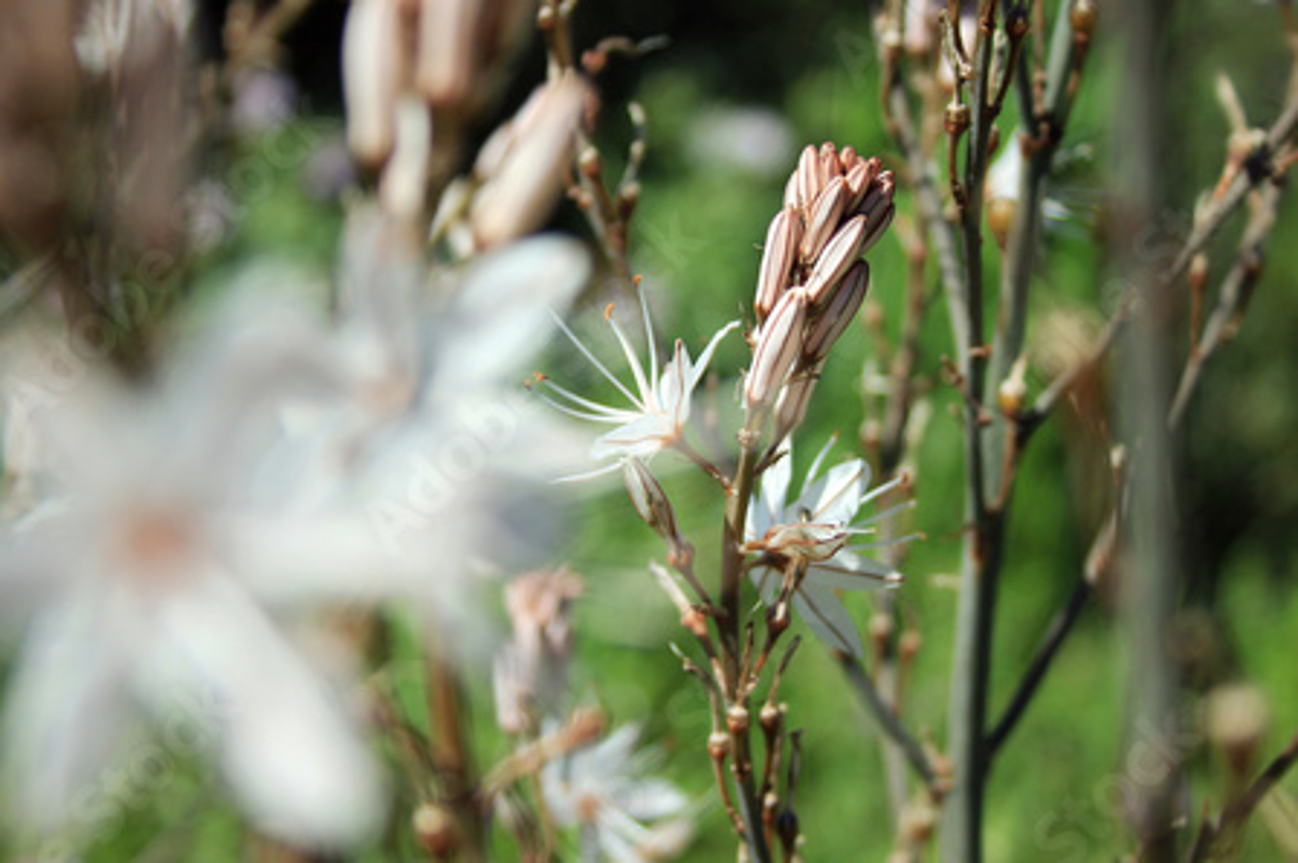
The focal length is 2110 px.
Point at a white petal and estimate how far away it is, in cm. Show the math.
Position in the image: (276, 722)
Opposite edges: (192, 589), (354, 844)
Span in the image = √((354 - 192)² + (844 - 589)²) = 302 px
Physical span ≈ 1.8 cm
Distance = focal length × physical span / span in the image = 2110 × 1.8 / 302 = 12.6 cm
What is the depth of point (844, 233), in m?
0.179
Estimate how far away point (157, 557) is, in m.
0.125
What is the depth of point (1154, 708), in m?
0.139
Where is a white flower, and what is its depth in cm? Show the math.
Position in the image: (155, 606)
Opposite edges: (73, 380), (282, 838)
Span in the image = √((282 - 73)² + (838 - 380)²) = 503 px
Physical span ≈ 3.0 cm
Distance = focal length × physical span / span in the image = 2110 × 3.0 / 503 = 12.6 cm
